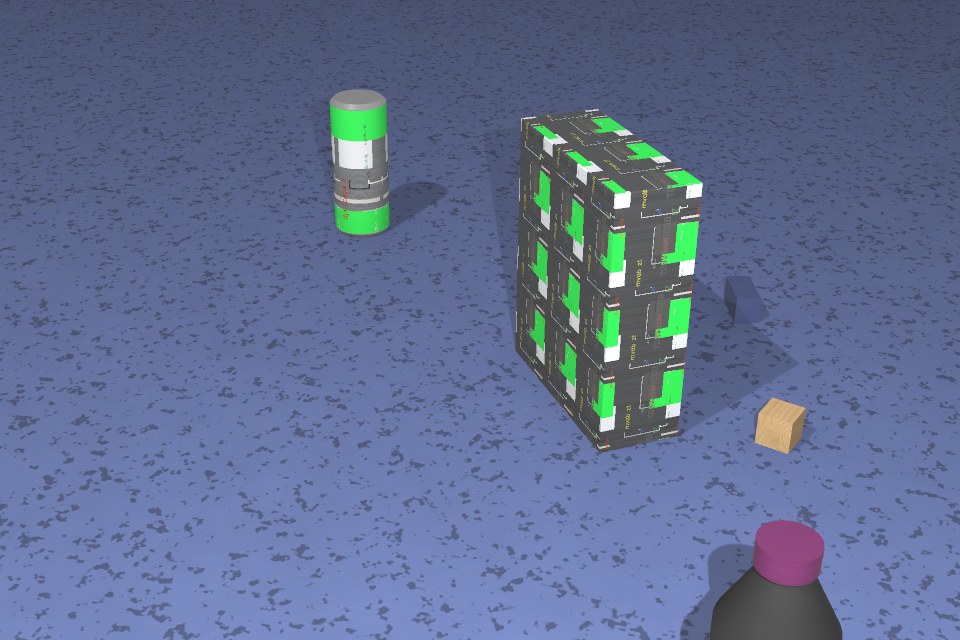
The cube seen at column 780, row 425 is approximately 1.3 inches in width.
The real-world length of the can comes to approximately 5.5 inches.
The maximum extent of the box seen at column 605, row 275 is roughly 9.5 inches.
The cube seen at column 780, row 425 lies at roughly 35.1 inches from the camera.
